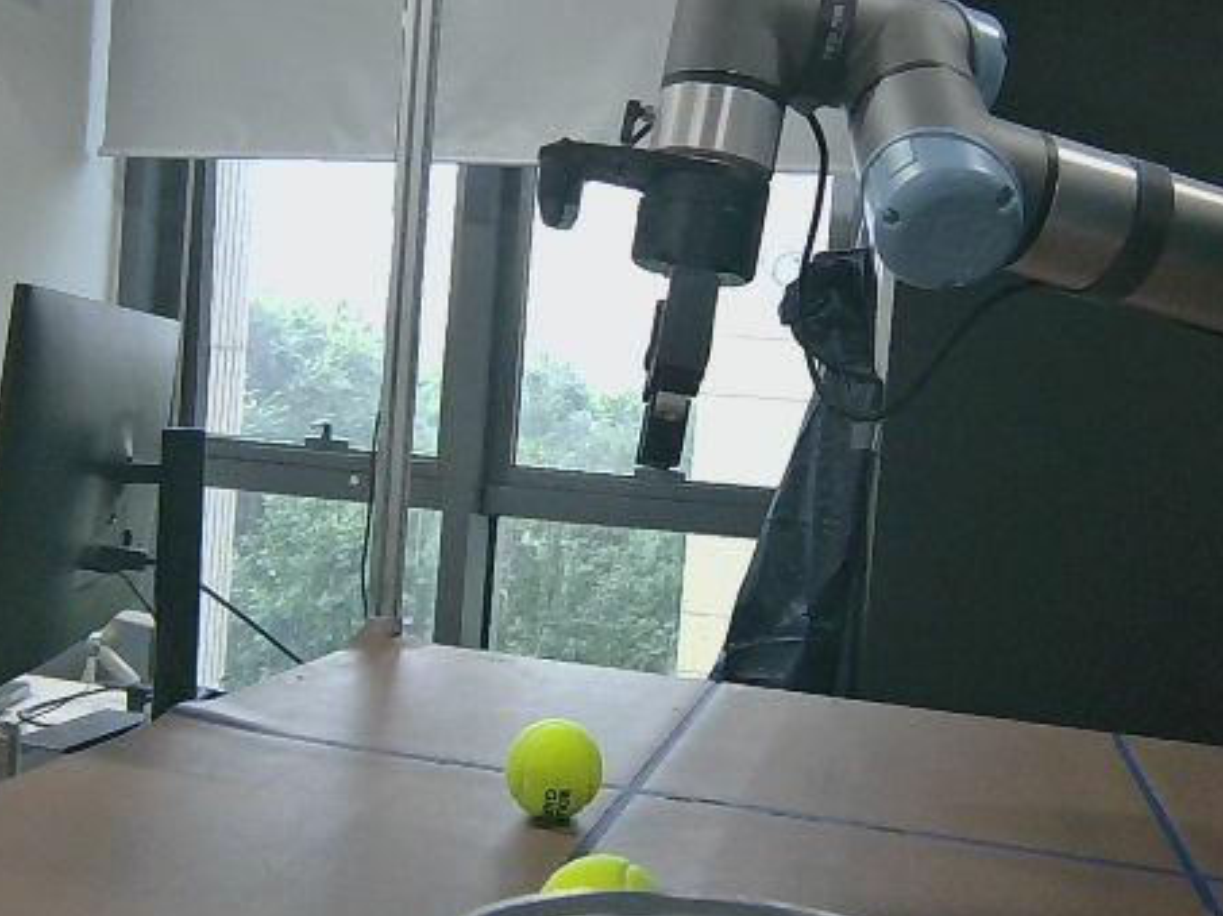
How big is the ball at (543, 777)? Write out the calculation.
Real span ≈ 6.7 cm
Opposite edges: (519, 803), (589, 732)
Span in pixels = √((589 − 519)² + (803 − 732)²) = 100 px
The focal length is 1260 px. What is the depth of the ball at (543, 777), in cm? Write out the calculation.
Depth = focal length × real span / span in pixels = 1260 × 6.7 / 100 = 84.4 cm
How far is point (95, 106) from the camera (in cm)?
282.2
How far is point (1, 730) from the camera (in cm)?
91.1
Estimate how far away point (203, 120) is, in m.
2.76
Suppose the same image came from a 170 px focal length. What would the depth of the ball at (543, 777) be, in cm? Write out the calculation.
Depth = focal length × real span / span in pixels = 170 × 6.7 / 100 = 11.4 cm
